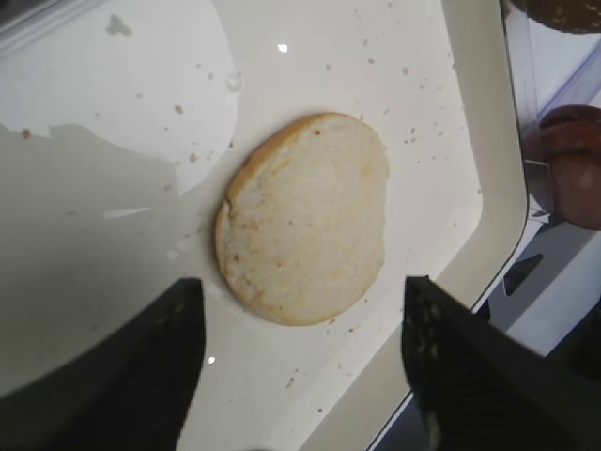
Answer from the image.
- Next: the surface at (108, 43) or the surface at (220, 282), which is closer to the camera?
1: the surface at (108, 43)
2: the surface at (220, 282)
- 1
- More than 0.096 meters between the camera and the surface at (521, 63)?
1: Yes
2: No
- 1
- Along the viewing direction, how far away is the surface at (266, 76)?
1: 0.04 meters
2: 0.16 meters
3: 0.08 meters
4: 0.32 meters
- 2
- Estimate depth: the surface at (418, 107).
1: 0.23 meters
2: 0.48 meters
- 1
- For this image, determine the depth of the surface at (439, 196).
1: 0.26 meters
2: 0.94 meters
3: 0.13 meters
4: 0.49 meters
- 1
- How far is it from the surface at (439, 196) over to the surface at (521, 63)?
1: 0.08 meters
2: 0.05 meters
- 1
